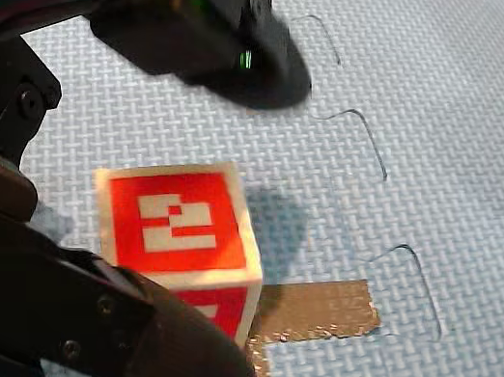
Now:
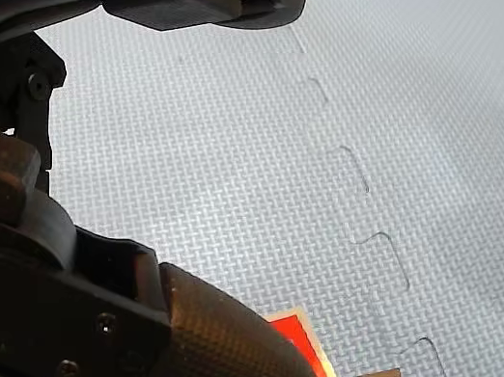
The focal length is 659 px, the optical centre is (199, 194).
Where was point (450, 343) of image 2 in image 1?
[439, 257]
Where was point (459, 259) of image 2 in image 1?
[453, 156]
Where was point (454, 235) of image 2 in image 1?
[447, 127]
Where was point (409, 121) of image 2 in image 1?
[397, 2]
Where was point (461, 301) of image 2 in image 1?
[454, 206]
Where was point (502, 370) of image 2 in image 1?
out of view
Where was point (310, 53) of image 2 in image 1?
out of view
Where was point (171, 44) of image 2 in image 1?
out of view
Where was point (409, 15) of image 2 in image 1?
out of view
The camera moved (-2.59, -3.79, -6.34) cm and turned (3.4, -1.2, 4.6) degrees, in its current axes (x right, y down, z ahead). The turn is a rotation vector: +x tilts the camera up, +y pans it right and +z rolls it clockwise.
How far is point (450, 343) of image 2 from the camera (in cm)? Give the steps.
In image 1: (439, 257)
Lens distortion: too large to triangulate
Depth by eye ≈ 24.4 cm
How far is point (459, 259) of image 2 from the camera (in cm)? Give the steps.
In image 1: (453, 156)
Lens distortion: too large to triangulate
Depth by eye ≈ 27.4 cm
